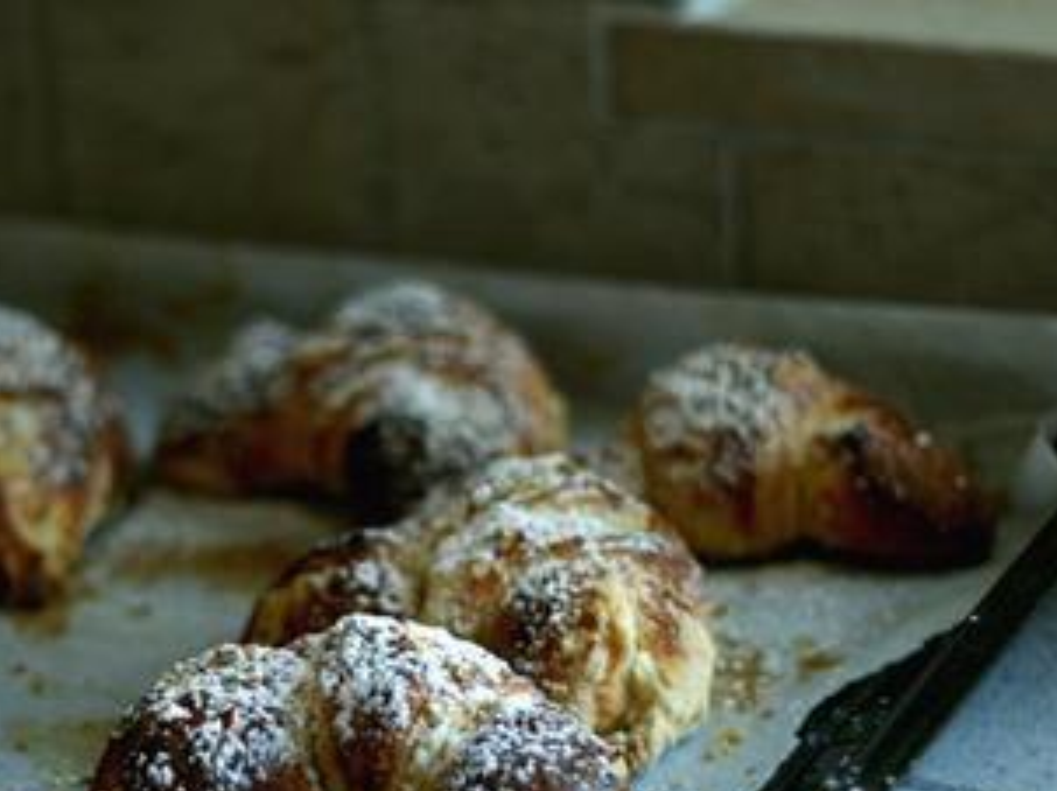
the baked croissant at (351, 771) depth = 1133 millimeters.
